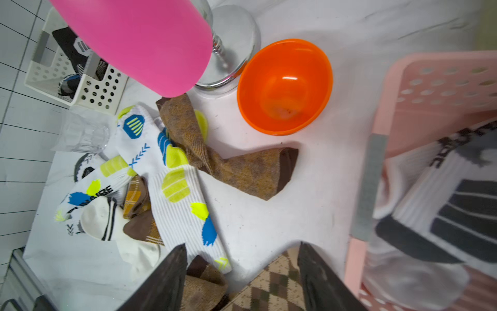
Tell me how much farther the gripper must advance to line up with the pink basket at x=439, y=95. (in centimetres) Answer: ~11.1 cm
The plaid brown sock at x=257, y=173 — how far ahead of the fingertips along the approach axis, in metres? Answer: ~0.137 m
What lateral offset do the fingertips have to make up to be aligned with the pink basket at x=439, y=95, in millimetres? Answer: 188 mm right
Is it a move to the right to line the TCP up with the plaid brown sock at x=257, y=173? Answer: yes
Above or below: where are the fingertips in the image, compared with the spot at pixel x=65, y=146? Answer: below
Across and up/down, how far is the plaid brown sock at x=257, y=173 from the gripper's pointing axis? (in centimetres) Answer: 2.1 cm right / 3.7 cm down
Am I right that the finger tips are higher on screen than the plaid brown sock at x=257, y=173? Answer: no
